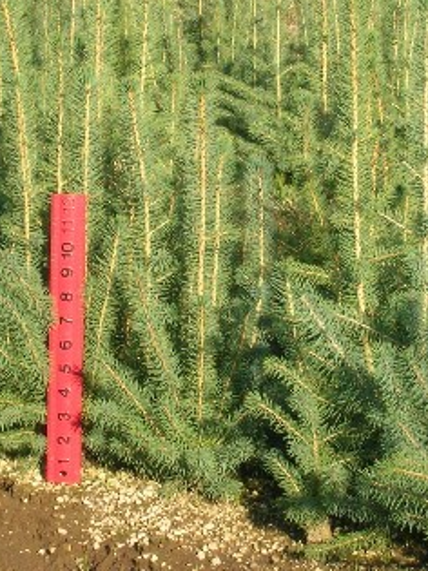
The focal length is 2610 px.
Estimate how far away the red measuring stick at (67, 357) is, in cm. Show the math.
Endpoints: (69, 193), (64, 483)
True size: about 30.7 cm
Apparent size = sqrt((69 - 64)^2 + (483 - 193)^2) = 290 px
Distance = focal length * true size / apparent size = 2610 * 30.7 / 290 = 276.3 cm
